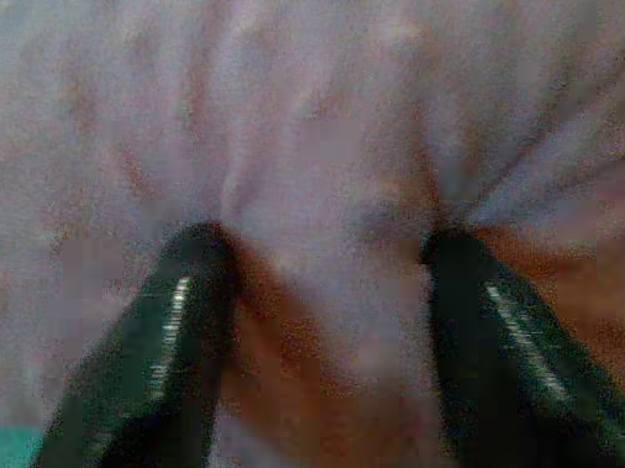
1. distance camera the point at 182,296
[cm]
7.6 cm
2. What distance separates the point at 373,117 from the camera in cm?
8.8 cm
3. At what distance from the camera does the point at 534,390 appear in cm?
6.6 cm
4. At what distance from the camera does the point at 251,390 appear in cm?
9.2 cm
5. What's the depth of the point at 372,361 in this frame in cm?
8.7 cm
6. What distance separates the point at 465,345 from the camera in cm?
8.0 cm
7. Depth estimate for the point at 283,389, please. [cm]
9.2 cm
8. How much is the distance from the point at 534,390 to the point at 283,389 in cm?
4.2 cm
